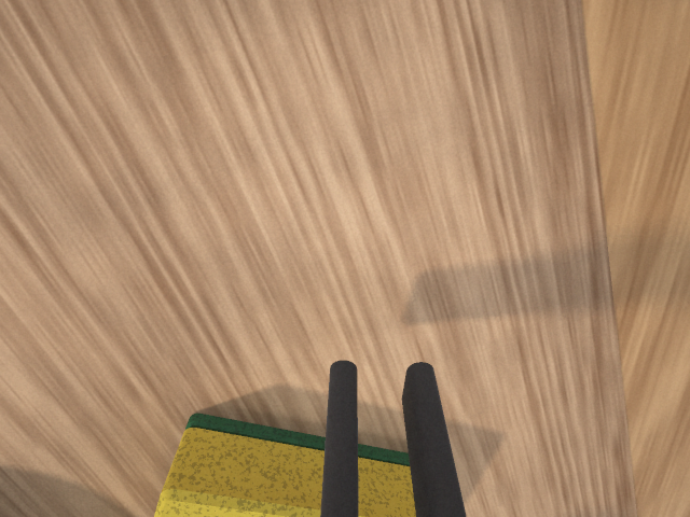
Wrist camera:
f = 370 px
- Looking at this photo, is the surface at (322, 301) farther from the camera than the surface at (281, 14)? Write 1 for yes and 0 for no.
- 1
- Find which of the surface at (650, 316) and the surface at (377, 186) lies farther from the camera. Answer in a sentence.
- I think the surface at (650, 316).
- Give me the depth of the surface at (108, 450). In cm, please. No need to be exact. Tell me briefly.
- Estimated at 14 centimeters.
